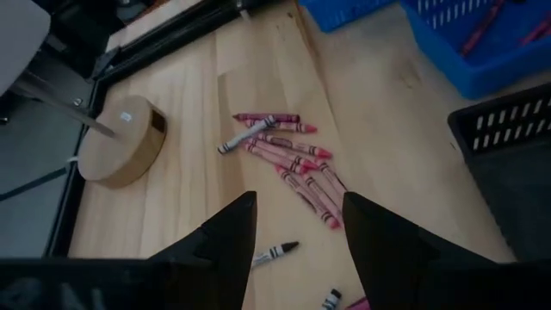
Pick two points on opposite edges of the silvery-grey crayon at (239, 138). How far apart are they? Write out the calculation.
Physical size ~ 7.8 cm
Opposite edges: (218, 151), (274, 118)
Apparent size = sqrt((274 - 218)**2 + (151 - 118)**2) = 65 px
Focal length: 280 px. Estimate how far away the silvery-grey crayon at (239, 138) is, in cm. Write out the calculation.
Depth = focal length * physical size / apparent size = 280 * 7.8 / 65 = 33.6 cm
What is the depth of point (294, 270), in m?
0.24
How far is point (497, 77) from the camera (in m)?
0.21
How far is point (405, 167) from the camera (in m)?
0.24
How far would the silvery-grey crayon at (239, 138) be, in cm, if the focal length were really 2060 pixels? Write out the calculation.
Depth = focal length * physical size / apparent size = 2060 * 7.8 / 65 = 247.2 cm
